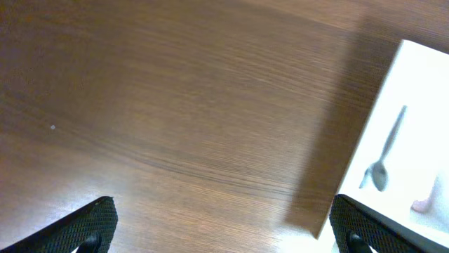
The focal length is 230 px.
The forward distance from the fingertips along the gripper's axis to the thin metal utensil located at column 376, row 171 is 20.9 cm.
The TCP must translate sideways to align with the thin metal utensil, by 23.0 cm to the right.
